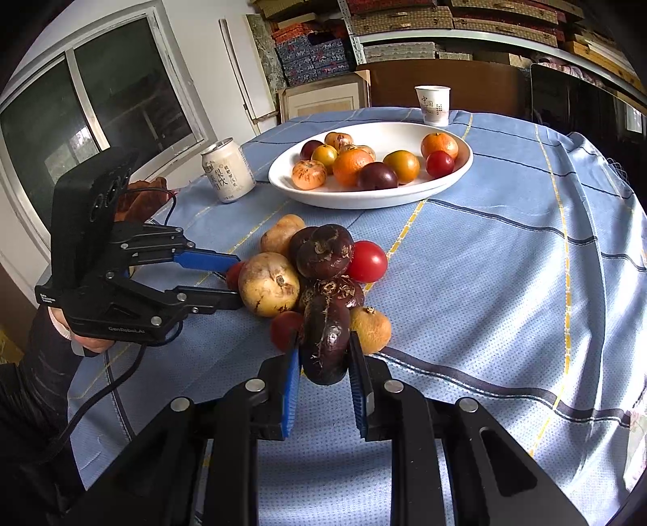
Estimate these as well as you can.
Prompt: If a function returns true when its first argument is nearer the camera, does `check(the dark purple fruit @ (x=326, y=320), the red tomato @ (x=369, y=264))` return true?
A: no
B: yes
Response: B: yes

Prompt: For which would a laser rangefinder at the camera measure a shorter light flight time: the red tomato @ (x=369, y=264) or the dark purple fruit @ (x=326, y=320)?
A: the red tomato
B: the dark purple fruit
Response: B: the dark purple fruit

